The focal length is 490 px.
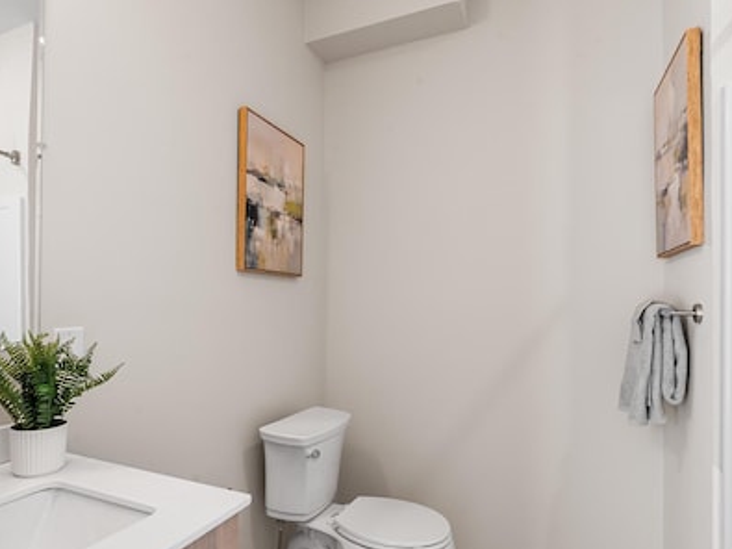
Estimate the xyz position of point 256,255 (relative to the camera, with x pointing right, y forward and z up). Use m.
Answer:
(-0.42, 1.83, 0.07)

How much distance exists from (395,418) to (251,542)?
82 centimetres

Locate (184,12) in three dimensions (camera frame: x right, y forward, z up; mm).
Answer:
(-572, 1545, 810)

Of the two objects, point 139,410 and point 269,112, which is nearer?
point 139,410

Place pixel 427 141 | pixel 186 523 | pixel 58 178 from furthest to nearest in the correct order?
pixel 427 141, pixel 58 178, pixel 186 523

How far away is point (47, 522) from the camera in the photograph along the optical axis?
86 centimetres

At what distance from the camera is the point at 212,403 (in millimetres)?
1587

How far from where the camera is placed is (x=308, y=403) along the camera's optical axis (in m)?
2.23

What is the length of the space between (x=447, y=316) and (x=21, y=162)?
1.67 m

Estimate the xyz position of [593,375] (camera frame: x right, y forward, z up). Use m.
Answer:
(0.87, 1.97, -0.40)

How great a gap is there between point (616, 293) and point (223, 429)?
154 centimetres

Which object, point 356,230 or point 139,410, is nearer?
point 139,410

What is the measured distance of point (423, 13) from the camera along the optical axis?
82.6 inches

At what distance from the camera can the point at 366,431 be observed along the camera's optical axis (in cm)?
230

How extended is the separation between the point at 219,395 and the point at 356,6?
1721mm

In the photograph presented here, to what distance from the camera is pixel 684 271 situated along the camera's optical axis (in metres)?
1.58

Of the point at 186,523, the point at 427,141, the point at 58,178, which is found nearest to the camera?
the point at 186,523

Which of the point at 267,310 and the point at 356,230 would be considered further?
the point at 356,230

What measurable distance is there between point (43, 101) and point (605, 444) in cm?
212

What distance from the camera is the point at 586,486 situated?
1954 millimetres

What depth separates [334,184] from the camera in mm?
2450

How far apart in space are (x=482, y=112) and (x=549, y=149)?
12.8 inches

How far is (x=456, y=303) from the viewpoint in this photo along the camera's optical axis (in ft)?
7.20
